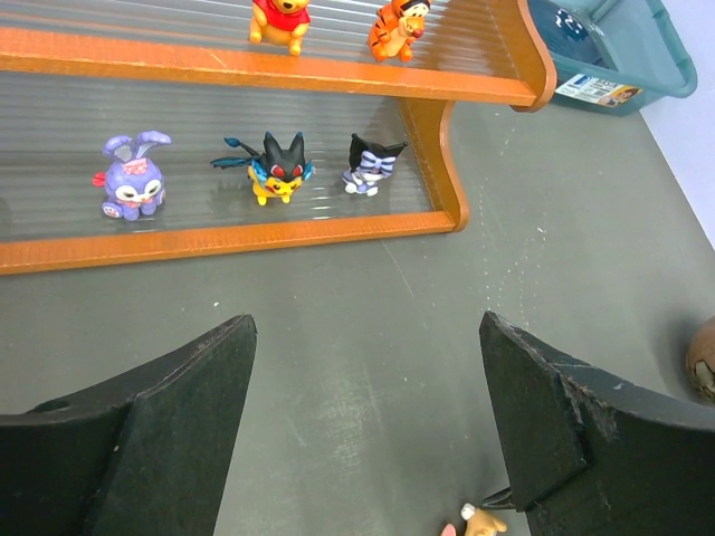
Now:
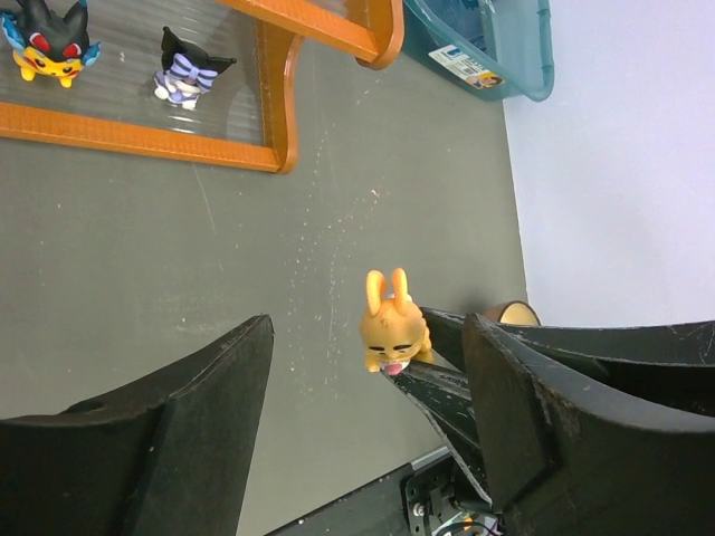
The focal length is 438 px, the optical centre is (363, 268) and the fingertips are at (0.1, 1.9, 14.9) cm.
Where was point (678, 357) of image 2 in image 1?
out of view
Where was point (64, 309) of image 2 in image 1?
[313, 382]
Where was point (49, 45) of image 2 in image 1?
[284, 171]
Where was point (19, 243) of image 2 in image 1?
[275, 332]
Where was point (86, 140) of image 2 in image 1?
[308, 238]
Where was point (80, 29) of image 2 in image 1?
[301, 153]
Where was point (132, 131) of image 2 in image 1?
[337, 223]
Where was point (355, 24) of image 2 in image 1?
[506, 78]
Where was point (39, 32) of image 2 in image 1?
[277, 164]
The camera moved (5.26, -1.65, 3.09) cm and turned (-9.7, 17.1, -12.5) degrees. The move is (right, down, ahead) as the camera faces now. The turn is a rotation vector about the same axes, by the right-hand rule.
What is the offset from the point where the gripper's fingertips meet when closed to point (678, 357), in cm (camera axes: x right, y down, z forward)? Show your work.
In image 1: out of view, so can't triangulate
Depth by eye ≈ 15.1 cm
Right of the camera = (x - centre x) · depth / focal length = (678 - 363) · 15.1 / 438 = 10.9 cm
Down from the camera = (y - centre y) · depth / focal length = (357 - 268) · 15.1 / 438 = 3.1 cm
Offset = (right, down, depth) - fingertips = (10.9, 3.1, 15.1) - (0.1, 1.9, 14.9) = (10.8, 1.2, 0.2) cm
Between the fingers? no
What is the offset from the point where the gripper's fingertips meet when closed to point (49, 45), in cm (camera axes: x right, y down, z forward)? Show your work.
In image 1: (284, 171)
Lens distortion: small
Without the rotation = (284, 171) rotated by (9.7, -17.1, 12.5) degrees = (165, 41)
Parallax in x = 165 - 49 = 116 px
Pixels from centre = 165 - 363 = -198 px
Depth = (focal length · move right - pixels from centre · move ahead) / parallax = (438 · 5.26 - (-198) · 3.09) / 116 = (2303.88 - (-611.82)) / 116 = 2915.7 / 116 = 25.1 cm
Right of the camera ≈ -18.2 cm
Down from the camera ≈ -13.0 cm
Offset = (right, down, depth) - fingertips = (-18.2, -13.0, 25.1) - (0.1, 1.9, 14.9) = (-18.3, -14.9, 10.2) cm
Between the fingers? no
